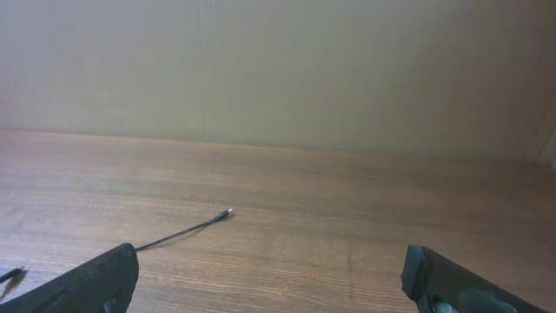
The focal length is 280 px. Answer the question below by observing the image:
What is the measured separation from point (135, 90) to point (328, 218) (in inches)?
19.82

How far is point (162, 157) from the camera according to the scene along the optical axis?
56.7cm

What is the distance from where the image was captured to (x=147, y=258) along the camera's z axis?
1.085 feet

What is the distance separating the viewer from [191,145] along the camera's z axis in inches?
24.58

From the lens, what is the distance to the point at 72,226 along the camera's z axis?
376 millimetres

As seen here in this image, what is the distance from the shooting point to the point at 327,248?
35.5 centimetres

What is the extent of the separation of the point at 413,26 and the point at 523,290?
1.447ft

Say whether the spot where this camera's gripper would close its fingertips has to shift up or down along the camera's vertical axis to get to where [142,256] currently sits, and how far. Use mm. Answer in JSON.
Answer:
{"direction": "down", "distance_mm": 85}

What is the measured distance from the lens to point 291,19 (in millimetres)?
533

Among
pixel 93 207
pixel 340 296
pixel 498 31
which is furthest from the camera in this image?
pixel 498 31

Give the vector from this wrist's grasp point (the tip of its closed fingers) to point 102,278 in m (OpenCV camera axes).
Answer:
(-0.046, -0.002, -0.020)

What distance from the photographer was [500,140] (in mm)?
584

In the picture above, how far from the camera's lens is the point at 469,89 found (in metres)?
0.550

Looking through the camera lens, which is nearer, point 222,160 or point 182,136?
point 222,160

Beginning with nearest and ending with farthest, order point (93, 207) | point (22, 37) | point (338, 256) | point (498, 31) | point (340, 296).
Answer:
1. point (340, 296)
2. point (338, 256)
3. point (93, 207)
4. point (498, 31)
5. point (22, 37)

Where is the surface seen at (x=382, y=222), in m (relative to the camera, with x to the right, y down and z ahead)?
(0.155, 0.095, 0.405)

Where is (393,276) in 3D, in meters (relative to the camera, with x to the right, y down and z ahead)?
(0.135, 0.137, 0.318)

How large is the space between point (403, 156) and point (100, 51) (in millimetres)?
683

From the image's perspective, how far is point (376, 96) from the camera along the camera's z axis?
577 millimetres

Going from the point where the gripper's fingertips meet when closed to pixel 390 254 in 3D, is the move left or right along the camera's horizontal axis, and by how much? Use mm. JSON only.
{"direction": "right", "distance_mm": 143}

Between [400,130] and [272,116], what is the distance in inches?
10.86

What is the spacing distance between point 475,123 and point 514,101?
7.5 centimetres

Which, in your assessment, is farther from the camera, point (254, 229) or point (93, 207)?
point (93, 207)

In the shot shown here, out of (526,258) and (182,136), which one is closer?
(526,258)

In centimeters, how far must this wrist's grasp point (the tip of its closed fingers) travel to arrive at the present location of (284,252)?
26.5

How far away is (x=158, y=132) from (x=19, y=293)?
424 millimetres

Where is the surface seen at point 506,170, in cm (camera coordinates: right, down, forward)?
(45.8, 3.0, 55.3)
